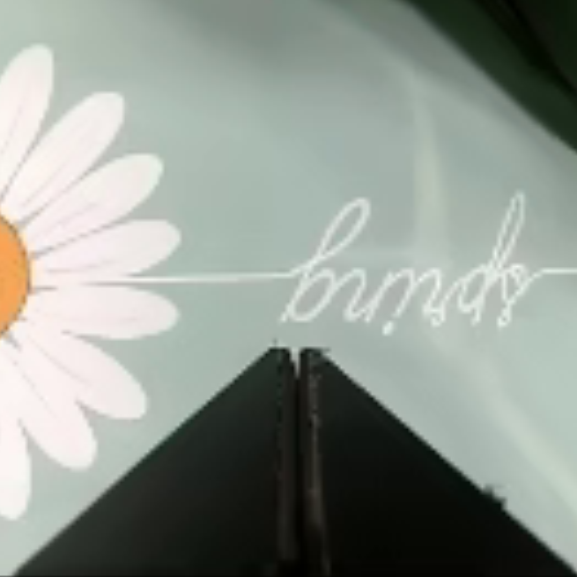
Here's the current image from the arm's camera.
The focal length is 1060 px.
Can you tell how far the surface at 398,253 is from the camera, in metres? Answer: 0.324
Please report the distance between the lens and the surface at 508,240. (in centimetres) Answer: 34.8
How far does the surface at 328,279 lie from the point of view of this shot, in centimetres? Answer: 31.2
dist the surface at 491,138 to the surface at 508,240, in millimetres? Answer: 34
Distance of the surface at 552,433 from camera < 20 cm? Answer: No
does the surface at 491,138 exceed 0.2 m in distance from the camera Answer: Yes
